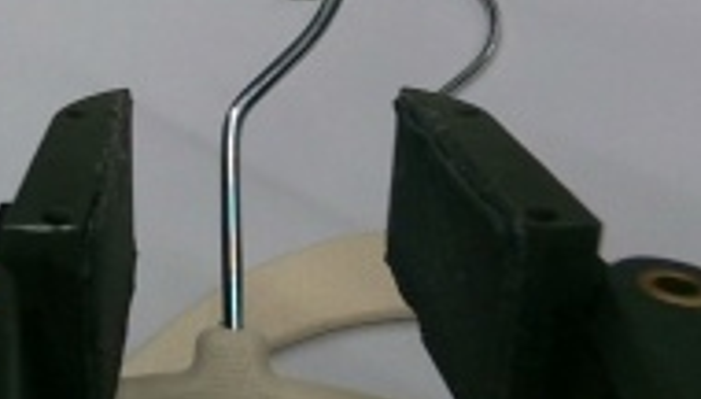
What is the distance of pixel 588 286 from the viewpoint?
3.10 inches

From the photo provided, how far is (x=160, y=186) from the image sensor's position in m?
0.18

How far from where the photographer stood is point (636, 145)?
0.19 meters

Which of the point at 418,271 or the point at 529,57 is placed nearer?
the point at 418,271

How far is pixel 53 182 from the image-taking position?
3.11 inches

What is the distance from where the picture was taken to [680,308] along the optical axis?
74 mm

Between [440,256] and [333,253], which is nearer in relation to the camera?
[440,256]

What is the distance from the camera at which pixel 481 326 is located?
3.31 inches

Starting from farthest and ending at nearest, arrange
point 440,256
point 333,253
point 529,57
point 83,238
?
point 529,57 → point 333,253 → point 440,256 → point 83,238

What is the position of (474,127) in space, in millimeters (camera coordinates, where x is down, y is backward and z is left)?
(-9, -97, -14)

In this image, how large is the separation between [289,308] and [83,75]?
0.08 m

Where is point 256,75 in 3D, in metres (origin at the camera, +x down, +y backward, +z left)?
(-0.030, -0.194, 0.023)

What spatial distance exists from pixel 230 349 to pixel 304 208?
0.05 m

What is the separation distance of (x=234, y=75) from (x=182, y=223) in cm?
4.1

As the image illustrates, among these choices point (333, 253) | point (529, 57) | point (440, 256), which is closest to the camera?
point (440, 256)

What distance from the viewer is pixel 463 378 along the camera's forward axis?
90mm

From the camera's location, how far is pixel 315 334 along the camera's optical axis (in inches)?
6.38

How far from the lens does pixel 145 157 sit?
18.2cm

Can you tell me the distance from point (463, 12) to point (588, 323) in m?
0.14

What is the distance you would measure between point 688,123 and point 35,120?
0.489 feet

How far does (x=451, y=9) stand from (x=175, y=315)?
0.10 m

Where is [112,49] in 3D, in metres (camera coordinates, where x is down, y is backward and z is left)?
(-0.038, -0.197, 0.061)
